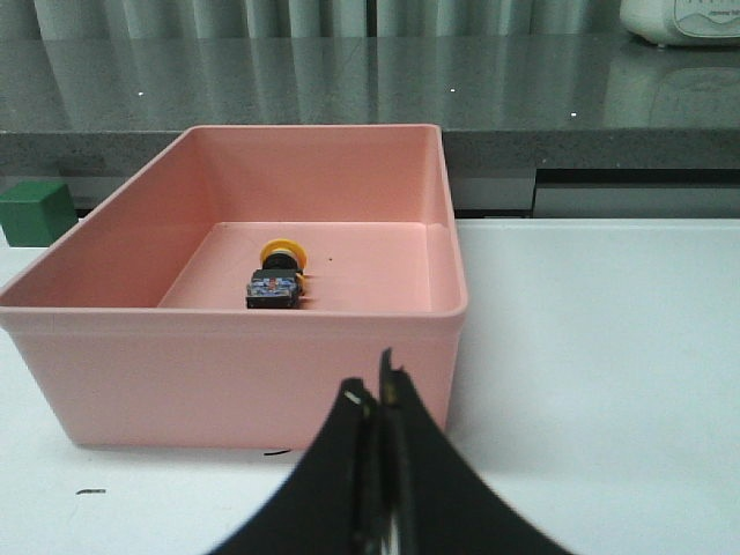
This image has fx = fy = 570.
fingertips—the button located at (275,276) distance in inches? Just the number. 12.8
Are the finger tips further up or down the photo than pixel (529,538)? up
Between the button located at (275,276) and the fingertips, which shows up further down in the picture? the fingertips
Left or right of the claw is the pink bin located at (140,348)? left
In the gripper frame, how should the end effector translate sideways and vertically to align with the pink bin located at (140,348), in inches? 4.6 left, 2.7 down
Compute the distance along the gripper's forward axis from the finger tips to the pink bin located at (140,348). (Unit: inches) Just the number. 6.1
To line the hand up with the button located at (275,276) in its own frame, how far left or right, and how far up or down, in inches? 2.9 left, 3.6 down
